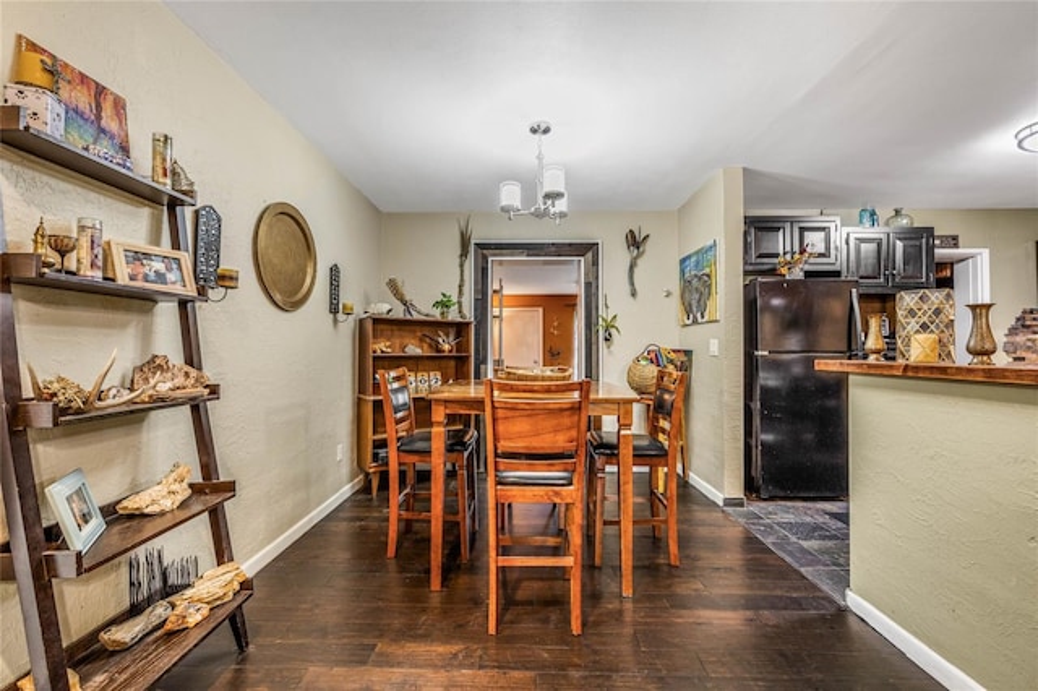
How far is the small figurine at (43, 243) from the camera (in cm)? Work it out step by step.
Endpoints: (39, 219), (51, 268)
Physical span ~ 12.9 cm
Apparent span = sqrt((51 - 39)**2 + (268 - 219)**2) = 50 px
Focal length ~ 480 px
Distance from the camera = focal length * physical span / apparent span = 480 * 12.9 / 50 = 123.8 cm
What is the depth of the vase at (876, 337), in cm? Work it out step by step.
Endpoints: (875, 313), (875, 361)
Physical span ~ 20.0 cm
Apparent span = 361 - 313 = 48 px
Distance from the camera = focal length * physical span / apparent span = 480 * 20.0 / 48 = 200.0 cm
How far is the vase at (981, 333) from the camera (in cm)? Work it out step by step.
Endpoints: (981, 302), (981, 365)
Physical span ~ 20.5 cm
Apparent span = 365 - 302 = 63 px
Distance from the camera = focal length * physical span / apparent span = 480 * 20.5 / 63 = 156.2 cm
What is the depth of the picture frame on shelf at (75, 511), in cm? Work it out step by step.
Endpoints: (58, 478), (90, 549)
Physical span ~ 20.5 cm
Apparent span = sqrt((90 - 58)**2 + (549 - 478)**2) = 78 px
Distance from the camera = focal length * physical span / apparent span = 480 * 20.5 / 78 = 126.2 cm
